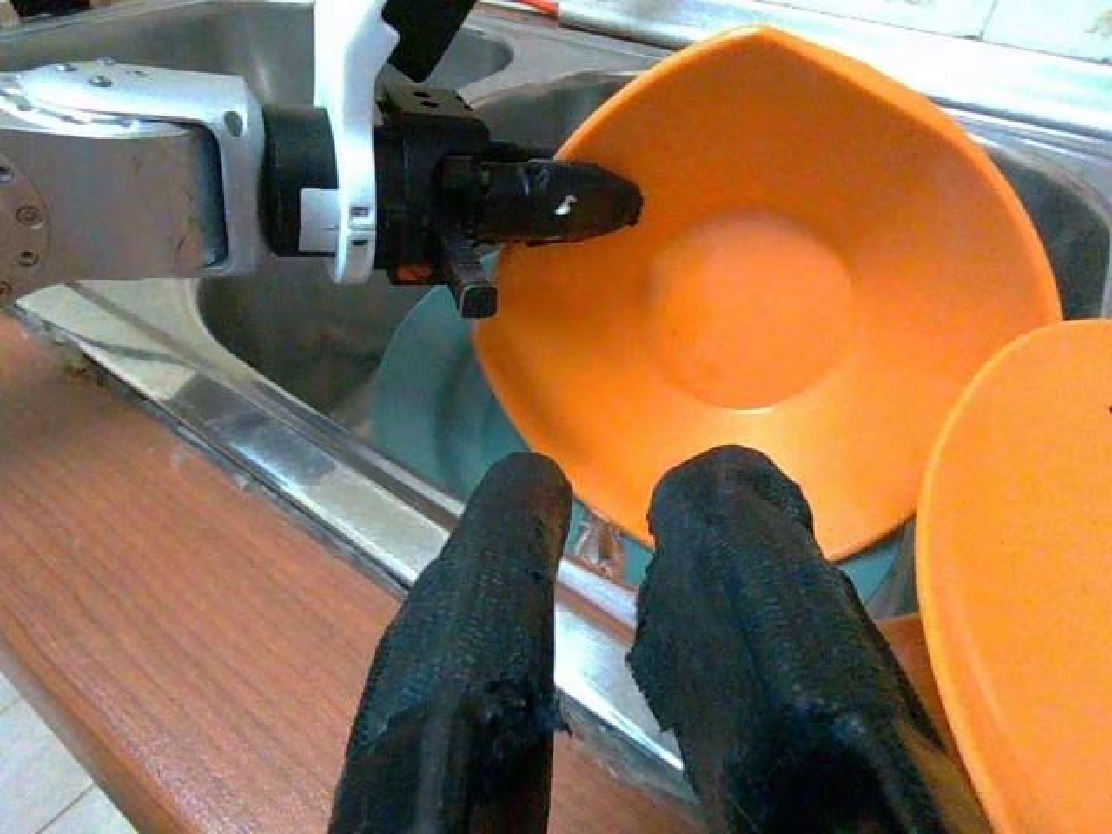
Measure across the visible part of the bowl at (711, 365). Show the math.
True span ≈ 18.7 cm
Edges: (599, 513), (917, 94)
Apparent span = √((917 - 599)² + (513 - 94)²) = 526 px
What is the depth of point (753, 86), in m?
0.231
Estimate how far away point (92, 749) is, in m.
0.148
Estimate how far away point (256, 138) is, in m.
0.204
